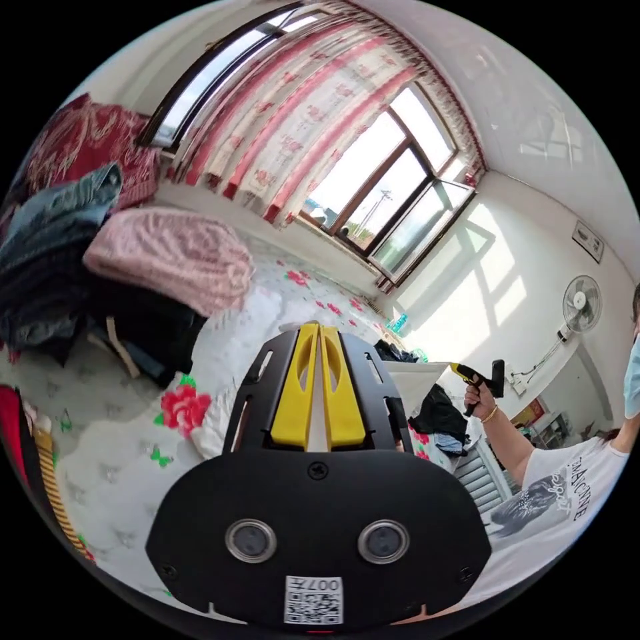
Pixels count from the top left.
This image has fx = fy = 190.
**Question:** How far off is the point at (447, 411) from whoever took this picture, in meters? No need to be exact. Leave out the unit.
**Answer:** 0.96

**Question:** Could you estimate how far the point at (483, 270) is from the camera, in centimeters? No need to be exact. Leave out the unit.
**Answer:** 149

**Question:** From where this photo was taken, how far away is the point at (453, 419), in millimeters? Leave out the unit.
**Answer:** 910

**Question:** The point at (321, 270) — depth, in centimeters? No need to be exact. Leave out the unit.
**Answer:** 195

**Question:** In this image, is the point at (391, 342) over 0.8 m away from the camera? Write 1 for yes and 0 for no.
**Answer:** 1

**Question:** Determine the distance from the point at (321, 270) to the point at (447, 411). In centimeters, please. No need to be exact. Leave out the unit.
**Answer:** 171

